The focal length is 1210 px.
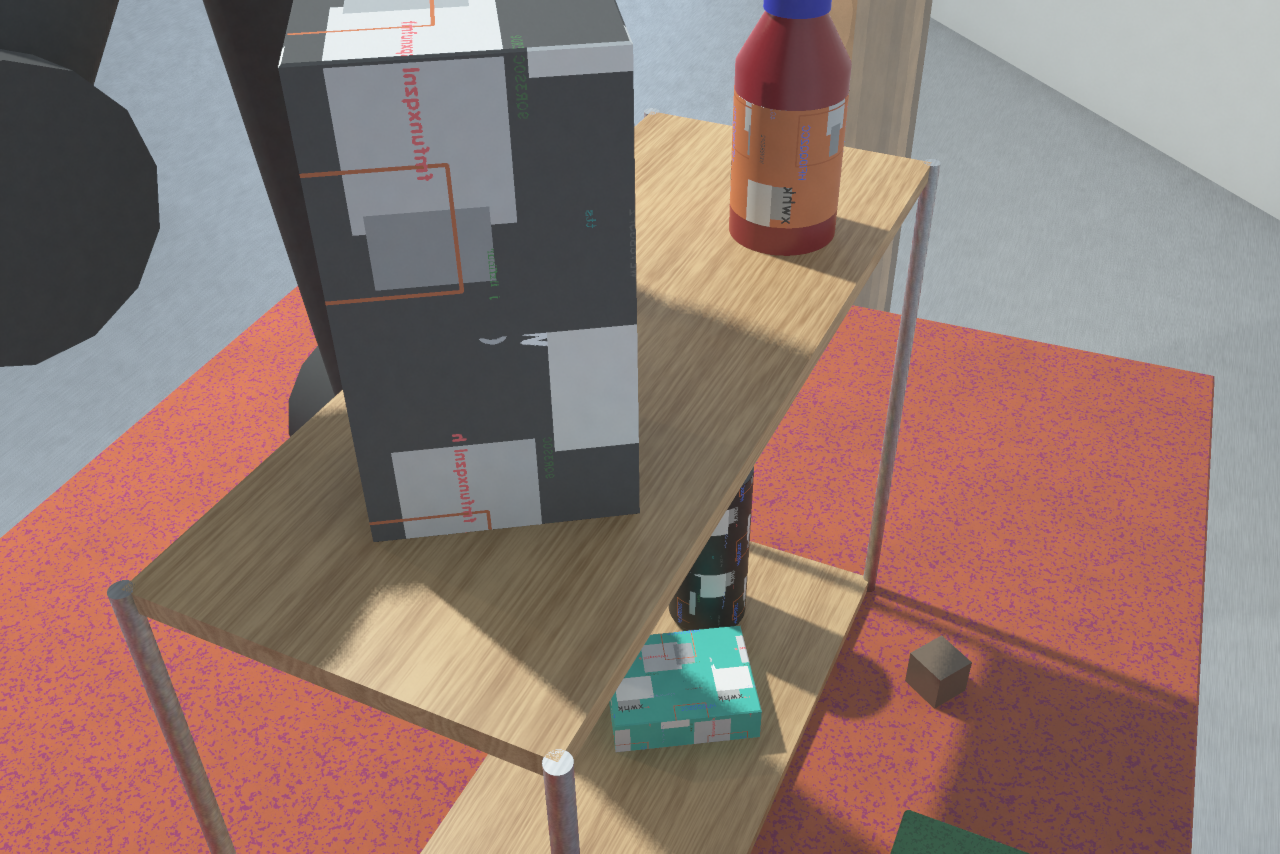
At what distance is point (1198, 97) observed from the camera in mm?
3193

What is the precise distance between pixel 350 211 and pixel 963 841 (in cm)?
50.2

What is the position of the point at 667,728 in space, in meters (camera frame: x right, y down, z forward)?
(0.017, 0.183, 0.735)

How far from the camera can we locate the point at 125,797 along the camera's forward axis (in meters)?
0.734

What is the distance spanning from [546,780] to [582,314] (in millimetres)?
142

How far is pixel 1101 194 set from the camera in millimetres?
3165

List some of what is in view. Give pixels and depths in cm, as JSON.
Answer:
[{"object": "box", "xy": [475, 252], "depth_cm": 36.5}]

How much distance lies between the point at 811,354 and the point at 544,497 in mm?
151

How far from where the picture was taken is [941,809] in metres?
0.721

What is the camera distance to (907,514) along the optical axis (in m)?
0.926

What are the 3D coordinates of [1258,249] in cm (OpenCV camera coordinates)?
(149.7, -43.0, 293.3)

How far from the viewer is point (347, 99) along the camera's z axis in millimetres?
330

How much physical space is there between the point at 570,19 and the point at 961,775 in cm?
55.7

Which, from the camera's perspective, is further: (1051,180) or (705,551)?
(1051,180)

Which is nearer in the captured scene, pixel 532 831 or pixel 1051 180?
pixel 532 831

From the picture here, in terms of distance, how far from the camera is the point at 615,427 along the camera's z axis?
0.413m

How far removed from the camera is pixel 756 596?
0.846m

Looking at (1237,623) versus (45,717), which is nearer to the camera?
(45,717)
